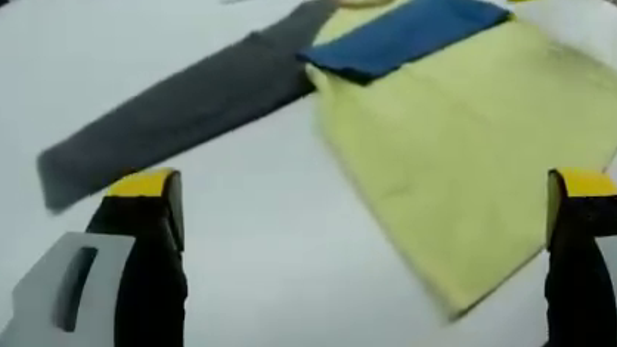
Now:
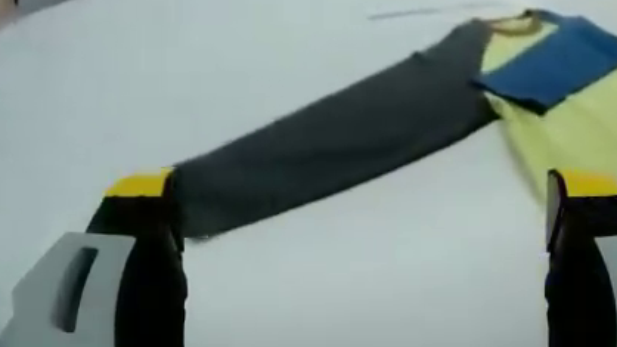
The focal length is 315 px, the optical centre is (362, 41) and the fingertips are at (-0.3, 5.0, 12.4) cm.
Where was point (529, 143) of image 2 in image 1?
[336, 112]
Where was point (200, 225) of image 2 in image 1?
[57, 199]
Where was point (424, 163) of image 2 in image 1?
[232, 134]
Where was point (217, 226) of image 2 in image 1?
[69, 200]
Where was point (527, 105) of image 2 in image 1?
[346, 75]
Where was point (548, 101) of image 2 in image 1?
[377, 70]
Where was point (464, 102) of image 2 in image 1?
[284, 76]
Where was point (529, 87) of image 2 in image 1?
[359, 58]
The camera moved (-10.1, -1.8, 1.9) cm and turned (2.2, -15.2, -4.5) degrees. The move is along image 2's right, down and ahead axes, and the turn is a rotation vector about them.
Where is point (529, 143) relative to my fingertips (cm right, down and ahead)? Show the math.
Match in image 1: (336, 112)
Lens distortion: too large to triangulate
Depth ~ 24.0 cm
Right of the camera ~ 14.8 cm
Down from the camera ~ 9.1 cm
Offset = (right, down, depth) - fingertips = (14.8, 9.1, 24.0) - (-0.3, 5.0, 12.4) = (15.1, 4.1, 11.6) cm
Would the fingertips close on that exact spot? no
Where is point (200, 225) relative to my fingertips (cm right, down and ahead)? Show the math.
Match in image 1: (57, 199)
Lens distortion: too large to triangulate
Depth ~ 18.4 cm
Right of the camera ~ -12.3 cm
Down from the camera ~ 14.0 cm
Offset = (right, down, depth) - fingertips = (-12.3, 14.0, 18.4) - (-0.3, 5.0, 12.4) = (-12.0, 9.0, 6.0) cm
Would the fingertips close on that exact spot? no
